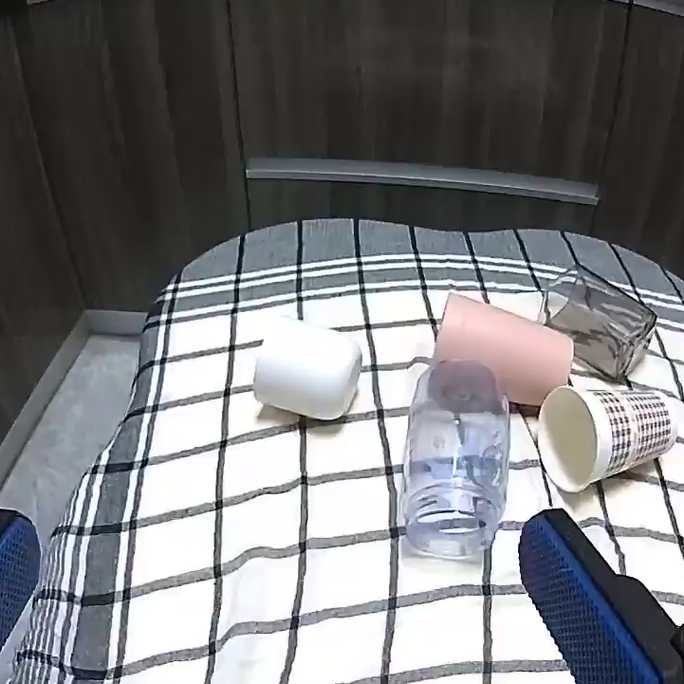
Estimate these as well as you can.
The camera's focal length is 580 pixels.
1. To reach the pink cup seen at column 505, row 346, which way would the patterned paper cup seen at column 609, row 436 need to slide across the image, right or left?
left
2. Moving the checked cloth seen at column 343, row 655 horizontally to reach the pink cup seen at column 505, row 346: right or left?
right
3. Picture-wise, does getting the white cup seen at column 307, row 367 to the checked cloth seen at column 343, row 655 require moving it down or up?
down
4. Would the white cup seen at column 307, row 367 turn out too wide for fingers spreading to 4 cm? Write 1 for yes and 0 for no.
1
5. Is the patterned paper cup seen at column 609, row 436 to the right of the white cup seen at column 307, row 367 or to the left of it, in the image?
right
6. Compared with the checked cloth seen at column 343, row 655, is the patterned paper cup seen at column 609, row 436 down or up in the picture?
up
